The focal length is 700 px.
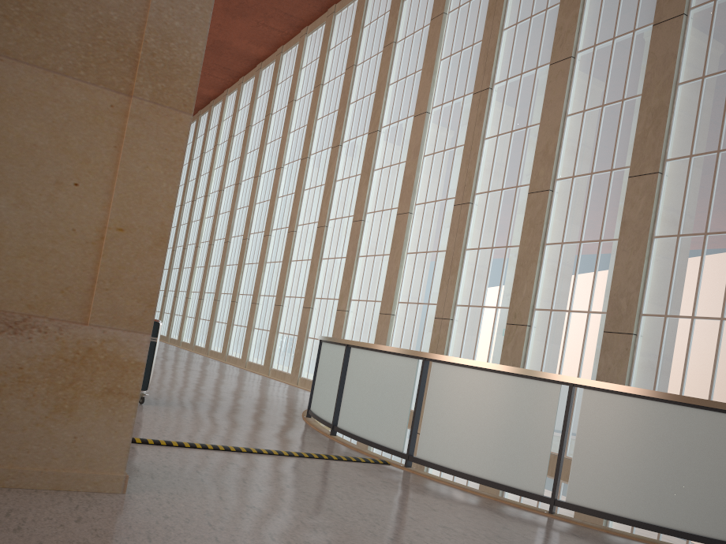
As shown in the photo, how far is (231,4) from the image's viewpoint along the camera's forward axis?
117ft

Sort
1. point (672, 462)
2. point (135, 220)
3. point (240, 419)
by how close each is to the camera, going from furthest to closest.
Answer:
point (240, 419) → point (672, 462) → point (135, 220)

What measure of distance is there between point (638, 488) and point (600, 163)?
33.7 feet

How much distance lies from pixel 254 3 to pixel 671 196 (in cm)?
2613

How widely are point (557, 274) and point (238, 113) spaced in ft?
106

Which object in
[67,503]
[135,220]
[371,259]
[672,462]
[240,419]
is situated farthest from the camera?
[371,259]

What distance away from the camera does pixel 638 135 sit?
15.8 metres

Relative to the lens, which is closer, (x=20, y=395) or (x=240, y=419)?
(x=20, y=395)

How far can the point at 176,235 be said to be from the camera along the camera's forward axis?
53031 millimetres

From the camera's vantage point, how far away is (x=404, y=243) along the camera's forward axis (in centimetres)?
2367

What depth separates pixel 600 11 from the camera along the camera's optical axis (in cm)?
1786

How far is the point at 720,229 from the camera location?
44.7 ft

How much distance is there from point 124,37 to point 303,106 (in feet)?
96.1

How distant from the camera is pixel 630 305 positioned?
1489 cm

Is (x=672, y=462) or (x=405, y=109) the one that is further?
(x=405, y=109)

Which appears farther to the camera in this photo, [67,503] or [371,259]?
[371,259]

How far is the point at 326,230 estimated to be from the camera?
2957 centimetres

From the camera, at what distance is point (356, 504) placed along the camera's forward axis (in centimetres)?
737

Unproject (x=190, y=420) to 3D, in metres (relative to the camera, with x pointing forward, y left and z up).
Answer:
(11.38, 2.84, -2.45)

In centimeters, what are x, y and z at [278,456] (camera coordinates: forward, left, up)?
(942, 116, -253)

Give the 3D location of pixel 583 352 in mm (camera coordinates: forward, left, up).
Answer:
(15910, -5057, -1855)

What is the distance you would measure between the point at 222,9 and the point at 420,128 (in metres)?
17.2

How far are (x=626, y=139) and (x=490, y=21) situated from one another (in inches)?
300
